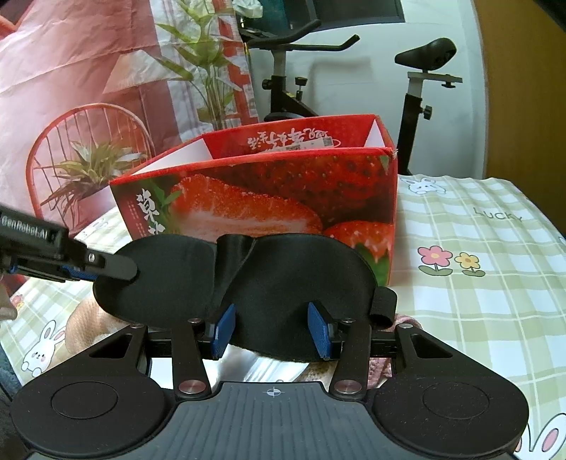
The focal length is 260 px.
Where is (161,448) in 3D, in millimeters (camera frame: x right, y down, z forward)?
(-21, 39, 37)

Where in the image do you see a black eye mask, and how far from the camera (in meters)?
(248, 280), 0.163 meters

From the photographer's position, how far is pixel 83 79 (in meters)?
0.481

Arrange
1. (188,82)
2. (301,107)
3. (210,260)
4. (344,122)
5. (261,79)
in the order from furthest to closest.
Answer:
1. (261,79)
2. (301,107)
3. (188,82)
4. (344,122)
5. (210,260)

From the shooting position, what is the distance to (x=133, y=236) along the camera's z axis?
0.313 meters

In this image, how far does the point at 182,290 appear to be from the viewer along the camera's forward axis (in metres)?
0.169

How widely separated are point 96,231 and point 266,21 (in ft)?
5.125

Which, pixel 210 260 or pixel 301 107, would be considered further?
pixel 301 107

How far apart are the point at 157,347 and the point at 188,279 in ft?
0.310

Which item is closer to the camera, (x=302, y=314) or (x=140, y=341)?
(x=140, y=341)

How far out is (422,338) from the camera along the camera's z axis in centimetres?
7.6

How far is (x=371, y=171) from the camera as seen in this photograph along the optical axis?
175 millimetres

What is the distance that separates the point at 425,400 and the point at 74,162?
31.71 inches

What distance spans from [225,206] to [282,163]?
7.0 centimetres

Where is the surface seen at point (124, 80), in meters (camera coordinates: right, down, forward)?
(-0.436, -0.500, 0.584)

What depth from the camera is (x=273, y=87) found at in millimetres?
1041

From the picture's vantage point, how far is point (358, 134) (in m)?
0.359

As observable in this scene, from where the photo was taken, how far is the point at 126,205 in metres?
0.284
